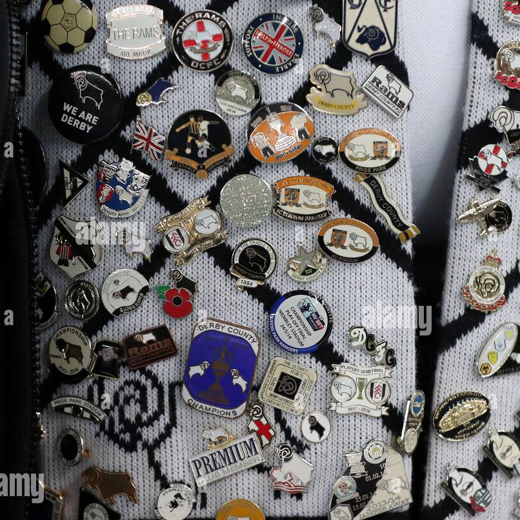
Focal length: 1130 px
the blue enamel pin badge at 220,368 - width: 28 millimeters.
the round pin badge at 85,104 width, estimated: 31 millimeters.
